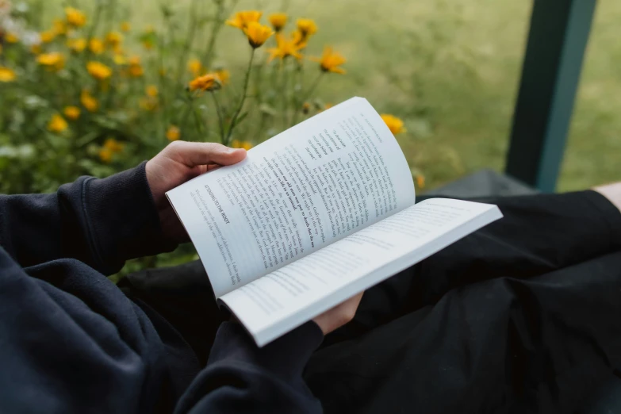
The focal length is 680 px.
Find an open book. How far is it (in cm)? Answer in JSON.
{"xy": [314, 219], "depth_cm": 52.8}
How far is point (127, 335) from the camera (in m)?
0.493
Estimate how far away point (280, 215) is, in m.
0.523
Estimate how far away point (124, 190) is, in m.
0.576
